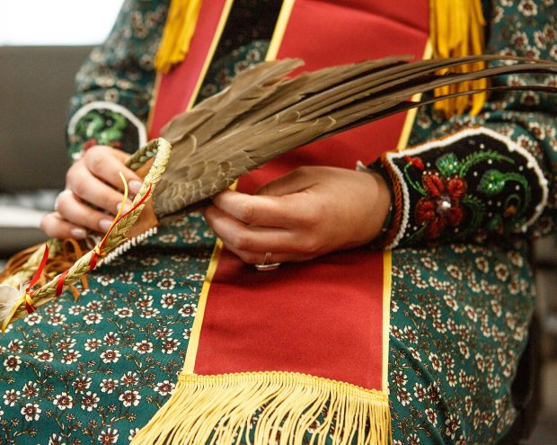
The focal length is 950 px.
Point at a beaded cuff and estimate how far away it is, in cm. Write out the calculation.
Pixel: (463, 189)
Endpoints: (394, 196), (545, 180)
Size in the image = sqrt((545 - 394)^2 + (196 - 180)^2) = 152 px
Physical size ≈ 11.0 cm
Depth = focal length * physical size / size in the image = 950 * 11.0 / 152 = 68.8 cm
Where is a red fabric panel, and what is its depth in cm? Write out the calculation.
Pixel: (297, 319)
Endpoints: (204, 323), (382, 312)
Size in the image = sqrt((382 - 204)^2 + (323 - 312)^2) = 178 px
Physical size ≈ 11.7 cm
Depth = focal length * physical size / size in the image = 950 * 11.7 / 178 = 62.4 cm
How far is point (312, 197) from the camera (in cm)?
63.5
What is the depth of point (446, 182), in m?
0.684
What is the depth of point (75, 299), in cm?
65.3
